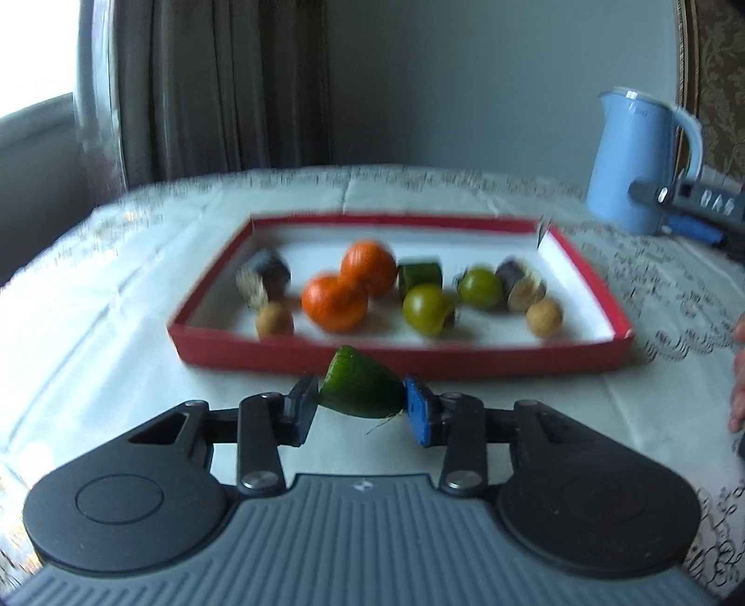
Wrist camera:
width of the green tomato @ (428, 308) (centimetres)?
About 3.5 cm.
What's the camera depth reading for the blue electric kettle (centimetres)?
About 37.0 cm.
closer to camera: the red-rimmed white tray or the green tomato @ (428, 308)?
The green tomato.
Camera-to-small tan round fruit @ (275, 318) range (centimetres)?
About 22.0 cm.
